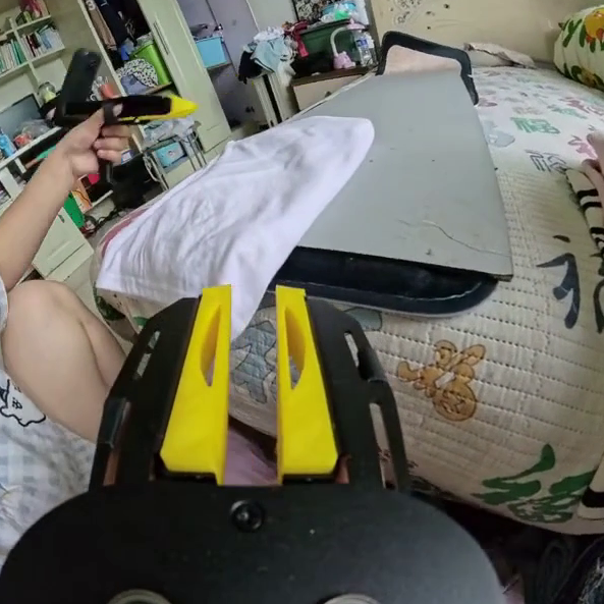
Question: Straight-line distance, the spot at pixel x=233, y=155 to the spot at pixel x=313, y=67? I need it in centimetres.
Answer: 203.7 cm

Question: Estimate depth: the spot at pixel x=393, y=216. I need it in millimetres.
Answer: 275 mm

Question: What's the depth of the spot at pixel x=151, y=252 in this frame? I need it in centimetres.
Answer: 32.7 cm

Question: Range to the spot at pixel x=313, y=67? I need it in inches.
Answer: 70.7 in

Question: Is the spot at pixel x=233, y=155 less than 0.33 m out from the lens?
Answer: No

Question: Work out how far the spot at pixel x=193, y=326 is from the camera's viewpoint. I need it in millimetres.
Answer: 93 mm

